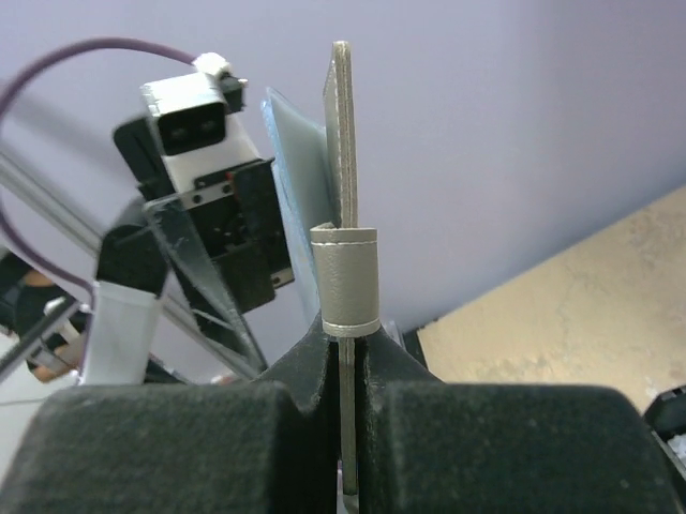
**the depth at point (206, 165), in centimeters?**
around 27.1 cm

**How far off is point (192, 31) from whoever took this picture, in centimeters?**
around 54.1 cm

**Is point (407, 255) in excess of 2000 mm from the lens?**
no

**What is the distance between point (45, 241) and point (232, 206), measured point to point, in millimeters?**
around 591 mm

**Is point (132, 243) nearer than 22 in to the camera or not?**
yes

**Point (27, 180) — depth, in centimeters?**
around 62.2 cm

